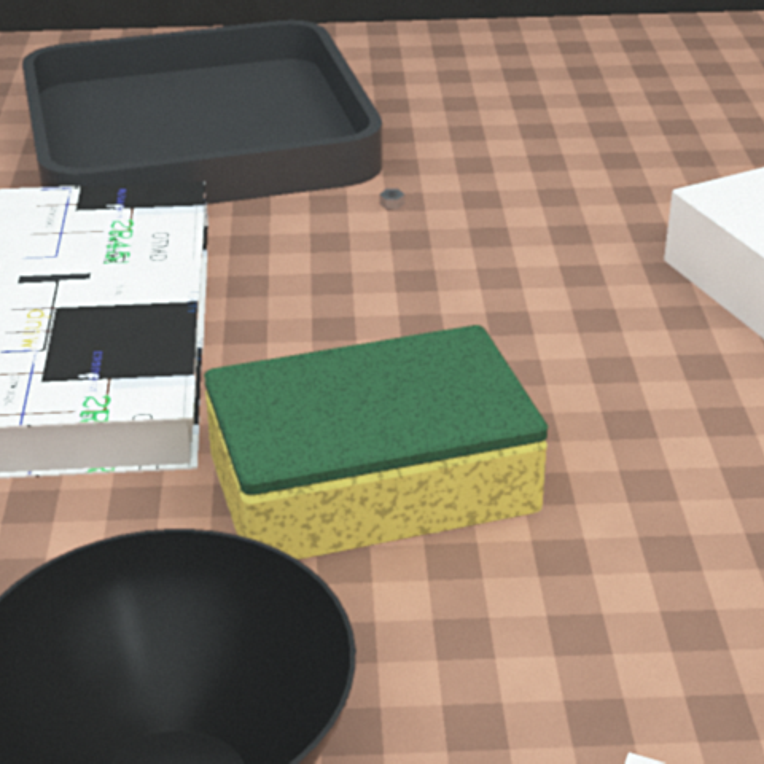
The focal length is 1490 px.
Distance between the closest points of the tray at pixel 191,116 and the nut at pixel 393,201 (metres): 0.018
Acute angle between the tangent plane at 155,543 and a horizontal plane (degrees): 77
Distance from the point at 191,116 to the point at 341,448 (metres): 0.314
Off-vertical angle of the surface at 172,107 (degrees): 90
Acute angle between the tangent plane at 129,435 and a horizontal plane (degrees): 90
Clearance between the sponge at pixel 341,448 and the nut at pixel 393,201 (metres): 0.147
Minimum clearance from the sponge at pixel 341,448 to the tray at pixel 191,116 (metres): 0.172
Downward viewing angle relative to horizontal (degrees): 35
